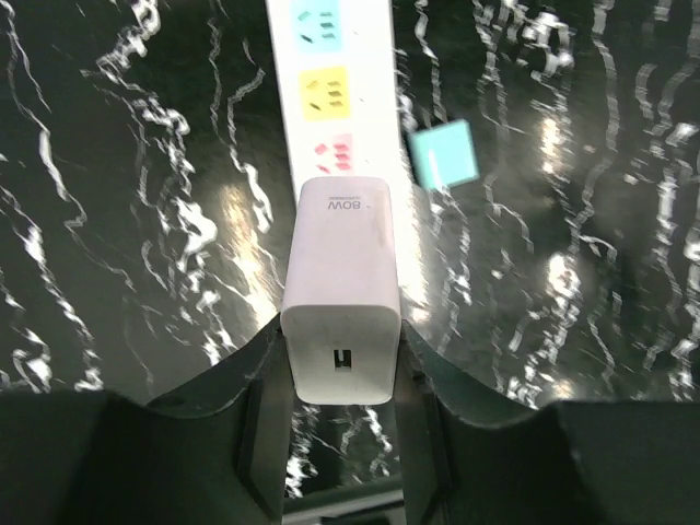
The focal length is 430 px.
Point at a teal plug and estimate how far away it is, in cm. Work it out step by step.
Pixel: (443, 155)
Endpoints: (436, 126), (451, 186)
Size in the image = sqrt((451 - 436)^2 + (186 - 126)^2) = 62 px
Real size ≈ 4.4 cm
Distance = focal length * real size / size in the image = 430 * 4.4 / 62 = 30.5 cm
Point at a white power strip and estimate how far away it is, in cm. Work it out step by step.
Pixel: (334, 44)
Endpoints: (281, 101), (395, 93)
Size in the image = sqrt((395 - 281)^2 + (101 - 93)^2) = 114 px
Real size ≈ 7.8 cm
Distance = focal length * real size / size in the image = 430 * 7.8 / 114 = 29.4 cm
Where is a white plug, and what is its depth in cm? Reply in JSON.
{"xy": [341, 303], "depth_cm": 10.6}
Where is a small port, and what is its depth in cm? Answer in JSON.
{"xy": [341, 356], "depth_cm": 12.1}
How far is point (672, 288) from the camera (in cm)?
39.6
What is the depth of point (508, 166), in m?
0.345
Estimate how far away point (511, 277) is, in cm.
37.6
